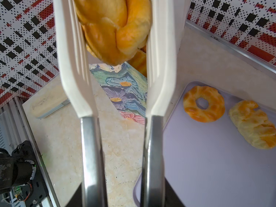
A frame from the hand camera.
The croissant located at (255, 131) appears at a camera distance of twenty-nine centimetres.
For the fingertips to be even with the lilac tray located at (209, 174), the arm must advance thirteen centimetres.
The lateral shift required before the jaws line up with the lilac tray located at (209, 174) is twenty-two centimetres to the right.
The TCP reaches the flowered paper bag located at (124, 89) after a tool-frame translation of one centimetre to the right, one centimetre up and fourteen centimetres forward.
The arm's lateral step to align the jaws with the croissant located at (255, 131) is thirty-one centimetres to the right.
